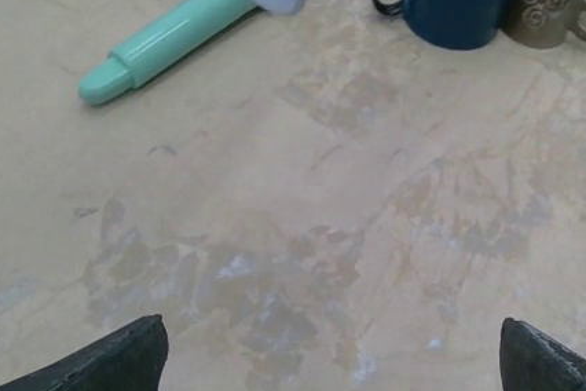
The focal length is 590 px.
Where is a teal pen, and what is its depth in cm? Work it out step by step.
Pixel: (150, 51)
Edge pixels: (150, 25), (175, 62)
Span in pixels = sqrt((175 - 150)**2 + (62 - 25)**2) = 45 px
Physical span ~ 3.2 cm
Depth = focal length * physical span / span in pixels = 590 * 3.2 / 45 = 42.0 cm
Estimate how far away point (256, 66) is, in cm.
47.5
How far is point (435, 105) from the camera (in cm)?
47.6
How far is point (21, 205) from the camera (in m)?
0.377
